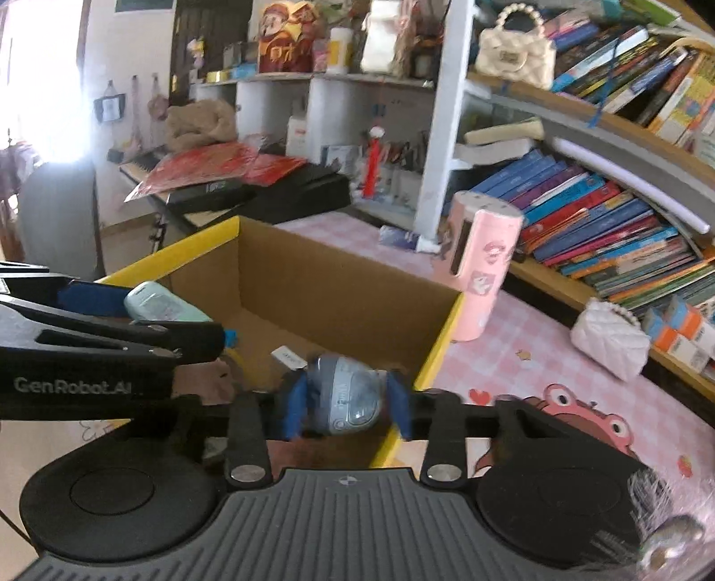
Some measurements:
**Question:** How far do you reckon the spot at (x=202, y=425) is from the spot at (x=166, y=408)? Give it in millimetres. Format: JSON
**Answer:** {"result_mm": 11}

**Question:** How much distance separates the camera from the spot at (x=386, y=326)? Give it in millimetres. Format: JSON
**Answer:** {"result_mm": 294}

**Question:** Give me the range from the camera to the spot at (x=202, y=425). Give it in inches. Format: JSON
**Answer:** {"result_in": 3.0}

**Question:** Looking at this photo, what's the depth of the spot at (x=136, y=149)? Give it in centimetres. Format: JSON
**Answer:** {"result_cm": 193.0}

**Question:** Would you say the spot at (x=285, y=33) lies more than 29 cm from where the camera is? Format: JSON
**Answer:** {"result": true}

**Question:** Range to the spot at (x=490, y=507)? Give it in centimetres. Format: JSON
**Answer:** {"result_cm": 4.5}

